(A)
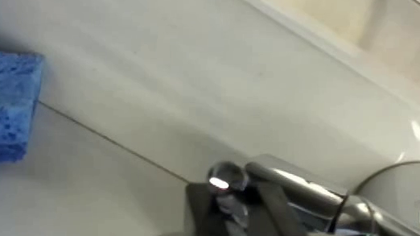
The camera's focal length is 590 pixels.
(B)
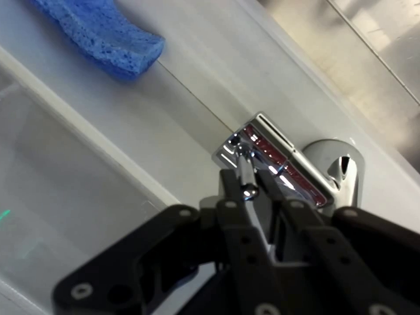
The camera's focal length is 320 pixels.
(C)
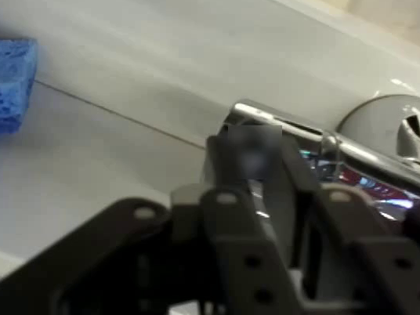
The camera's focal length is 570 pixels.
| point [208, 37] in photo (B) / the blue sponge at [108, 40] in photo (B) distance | 79 millimetres |
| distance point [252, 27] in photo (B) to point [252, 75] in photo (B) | 39 millimetres |
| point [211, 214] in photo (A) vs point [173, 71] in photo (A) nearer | Point [211, 214] in photo (A) |
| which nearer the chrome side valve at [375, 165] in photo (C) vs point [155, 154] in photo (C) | The chrome side valve at [375, 165] in photo (C) |
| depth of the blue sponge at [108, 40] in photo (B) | 227 millimetres |
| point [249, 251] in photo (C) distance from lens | 104 millimetres |
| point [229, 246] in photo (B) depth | 95 millimetres |
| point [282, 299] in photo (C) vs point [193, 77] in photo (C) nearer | Point [282, 299] in photo (C) |
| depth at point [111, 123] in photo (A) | 265 millimetres |
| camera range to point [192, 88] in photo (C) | 280 millimetres |
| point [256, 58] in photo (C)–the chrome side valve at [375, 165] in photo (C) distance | 74 millimetres |
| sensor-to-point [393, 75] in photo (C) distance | 277 millimetres |
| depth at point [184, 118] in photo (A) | 263 millimetres |
